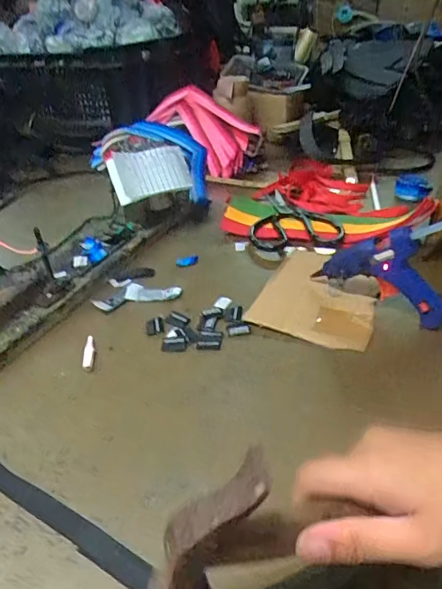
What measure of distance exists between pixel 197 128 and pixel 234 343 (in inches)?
22.66

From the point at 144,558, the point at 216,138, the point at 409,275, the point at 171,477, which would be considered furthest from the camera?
the point at 216,138

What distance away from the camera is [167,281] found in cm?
59.2

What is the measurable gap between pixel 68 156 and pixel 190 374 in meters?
0.71

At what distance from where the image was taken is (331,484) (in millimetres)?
244

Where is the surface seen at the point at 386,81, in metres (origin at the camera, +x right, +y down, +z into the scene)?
(0.334, -0.431, 0.950)

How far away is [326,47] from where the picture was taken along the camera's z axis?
44.55 inches

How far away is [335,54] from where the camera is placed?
1.12 metres

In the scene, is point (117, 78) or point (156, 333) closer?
point (156, 333)

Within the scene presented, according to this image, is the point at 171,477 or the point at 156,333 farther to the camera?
the point at 156,333

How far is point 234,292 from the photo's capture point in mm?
557

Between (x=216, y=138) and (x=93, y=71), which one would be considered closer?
(x=216, y=138)

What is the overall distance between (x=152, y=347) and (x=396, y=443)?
28.5 cm

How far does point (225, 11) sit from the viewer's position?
143.6 cm

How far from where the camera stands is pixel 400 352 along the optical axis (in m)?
0.47

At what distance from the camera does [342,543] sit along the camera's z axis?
22.5 centimetres

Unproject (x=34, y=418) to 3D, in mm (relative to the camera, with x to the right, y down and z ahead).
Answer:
(-159, 106, 402)

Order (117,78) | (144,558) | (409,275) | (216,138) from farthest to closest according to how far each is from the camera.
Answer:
(117,78)
(216,138)
(409,275)
(144,558)

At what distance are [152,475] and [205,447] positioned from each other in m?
0.05

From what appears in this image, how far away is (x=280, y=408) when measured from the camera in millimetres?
411

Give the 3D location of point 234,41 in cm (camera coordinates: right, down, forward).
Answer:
(4.4, -80.3, 149.4)

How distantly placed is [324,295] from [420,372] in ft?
0.44

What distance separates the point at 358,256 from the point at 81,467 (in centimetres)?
33.2
